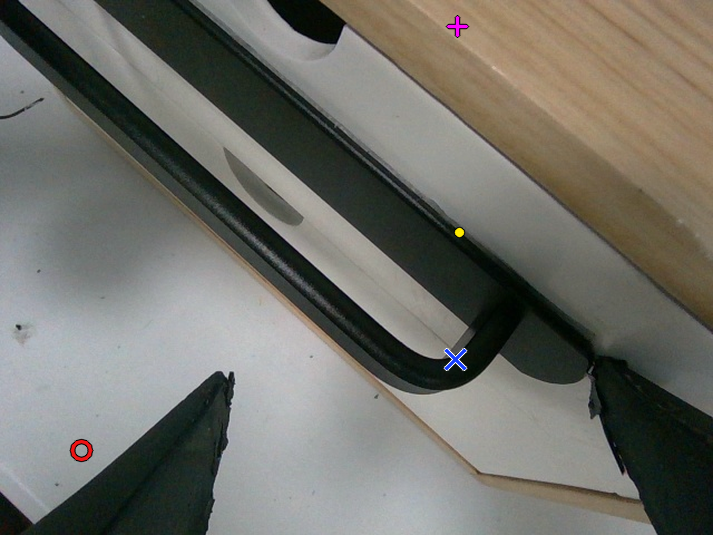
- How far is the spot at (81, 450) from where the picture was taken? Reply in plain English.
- Close to 8.8 in.
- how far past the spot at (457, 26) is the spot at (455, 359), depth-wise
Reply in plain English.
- Estimated 0.9 in.
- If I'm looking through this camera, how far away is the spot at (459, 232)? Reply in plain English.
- Maybe 3.8 in.
